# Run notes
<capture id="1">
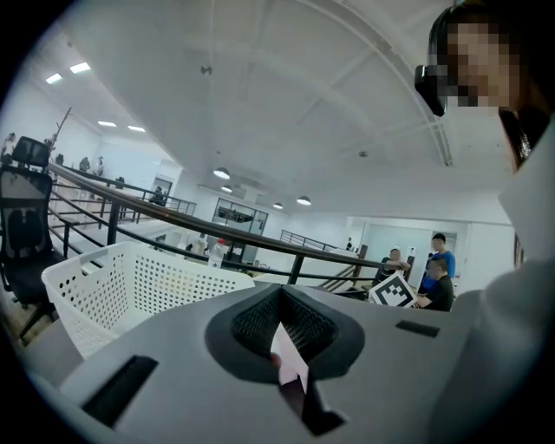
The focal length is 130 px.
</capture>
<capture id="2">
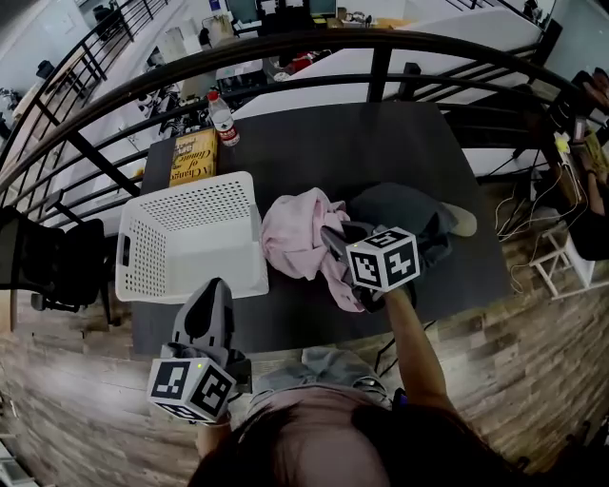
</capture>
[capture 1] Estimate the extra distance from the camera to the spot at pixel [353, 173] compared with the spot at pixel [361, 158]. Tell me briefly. About 2.6 feet.
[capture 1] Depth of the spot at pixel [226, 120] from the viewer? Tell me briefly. Close to 10.0 feet.
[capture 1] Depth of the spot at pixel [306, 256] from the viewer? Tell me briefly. 3.4 feet.
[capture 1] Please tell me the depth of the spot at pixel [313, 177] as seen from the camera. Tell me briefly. 16.5 feet.
